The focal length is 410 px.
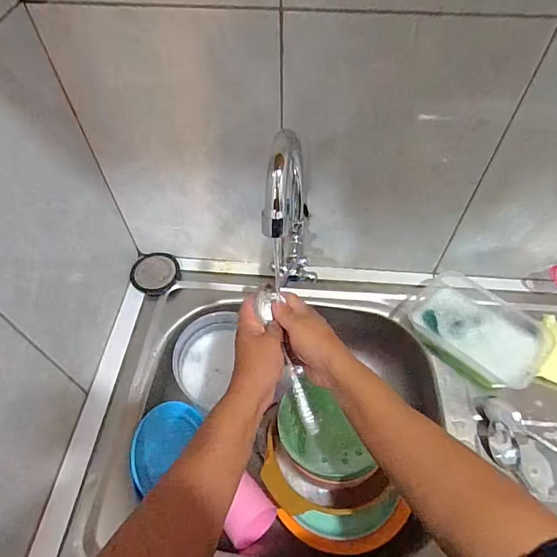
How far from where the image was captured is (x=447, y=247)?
0.622 meters

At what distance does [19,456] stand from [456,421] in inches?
20.55

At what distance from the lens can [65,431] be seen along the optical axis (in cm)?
52.2

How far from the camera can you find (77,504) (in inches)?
19.34

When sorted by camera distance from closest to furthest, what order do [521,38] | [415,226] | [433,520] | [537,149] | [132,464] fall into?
[433,520] → [521,38] → [537,149] → [132,464] → [415,226]

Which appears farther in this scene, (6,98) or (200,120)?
(200,120)

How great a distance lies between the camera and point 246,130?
1.659 feet

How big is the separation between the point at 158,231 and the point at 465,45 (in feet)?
1.557

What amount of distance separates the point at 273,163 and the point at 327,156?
0.201 m

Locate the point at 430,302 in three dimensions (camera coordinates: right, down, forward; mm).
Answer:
(234, 36, 635)

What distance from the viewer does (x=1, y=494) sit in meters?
0.400

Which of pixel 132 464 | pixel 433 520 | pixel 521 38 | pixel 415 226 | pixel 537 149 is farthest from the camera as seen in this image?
pixel 415 226

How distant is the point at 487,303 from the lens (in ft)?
1.969

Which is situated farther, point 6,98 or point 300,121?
point 300,121

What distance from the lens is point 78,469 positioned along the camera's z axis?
20.20 inches

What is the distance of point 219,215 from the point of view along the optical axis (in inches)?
24.28

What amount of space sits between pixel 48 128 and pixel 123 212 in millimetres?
183

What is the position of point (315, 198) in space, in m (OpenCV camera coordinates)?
(0.051, -0.111, 0.571)

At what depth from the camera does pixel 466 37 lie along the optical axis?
38.3 centimetres

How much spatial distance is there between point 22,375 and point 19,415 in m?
0.041

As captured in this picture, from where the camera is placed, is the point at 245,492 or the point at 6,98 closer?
the point at 6,98

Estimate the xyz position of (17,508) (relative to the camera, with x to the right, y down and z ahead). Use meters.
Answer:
(-0.272, 0.240, 0.429)

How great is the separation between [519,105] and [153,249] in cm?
54.6
